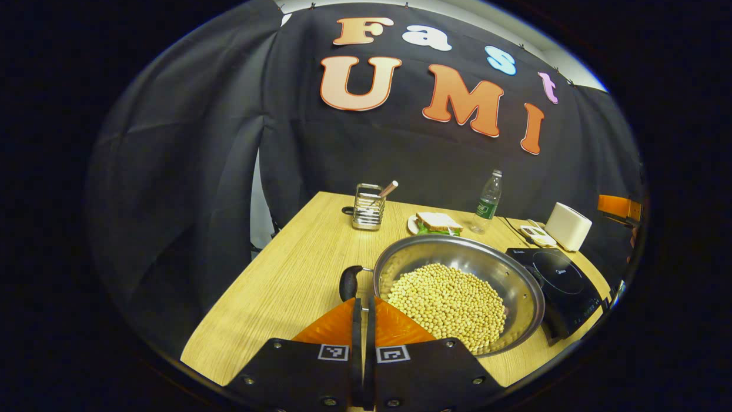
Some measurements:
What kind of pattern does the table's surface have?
Light wood grain
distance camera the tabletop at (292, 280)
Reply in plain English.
The tabletop at (292, 280) sits 0.269 m from the camera.
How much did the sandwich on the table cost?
The photo can't show what the sandwich cost.
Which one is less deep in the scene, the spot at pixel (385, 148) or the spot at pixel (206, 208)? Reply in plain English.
Looking at the spot at pixel (385, 148) and the spot at pixel (206, 208), the camera sits closer to the spot at pixel (206, 208).
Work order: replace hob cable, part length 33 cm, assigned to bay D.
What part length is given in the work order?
33 cm
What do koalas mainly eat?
Koalas mainly eat eucalyptus leaves.
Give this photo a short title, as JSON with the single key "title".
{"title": "Gripper Over a Pan at the Fast UMI Table"}
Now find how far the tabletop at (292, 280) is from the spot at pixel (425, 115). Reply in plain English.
A string stretched from the spot at pixel (425, 115) to the tabletop at (292, 280) would measure 0.733 m.
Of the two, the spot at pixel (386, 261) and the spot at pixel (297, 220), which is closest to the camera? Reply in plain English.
Checking the spot at pixel (386, 261) against the spot at pixel (297, 220), the one with less depth is the spot at pixel (386, 261).
